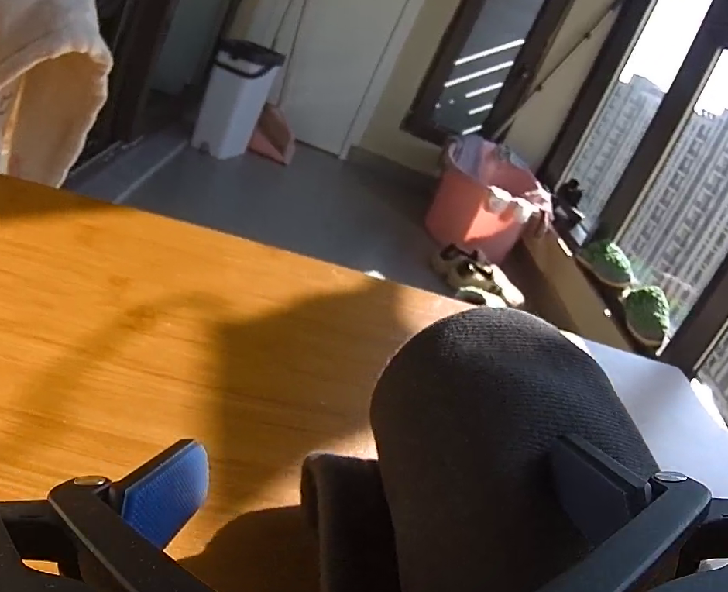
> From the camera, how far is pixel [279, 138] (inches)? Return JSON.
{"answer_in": 83.5}
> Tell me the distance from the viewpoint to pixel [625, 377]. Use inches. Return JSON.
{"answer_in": 16.9}
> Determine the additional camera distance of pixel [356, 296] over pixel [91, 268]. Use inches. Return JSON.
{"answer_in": 3.6}
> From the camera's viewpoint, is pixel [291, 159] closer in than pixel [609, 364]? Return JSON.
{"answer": false}
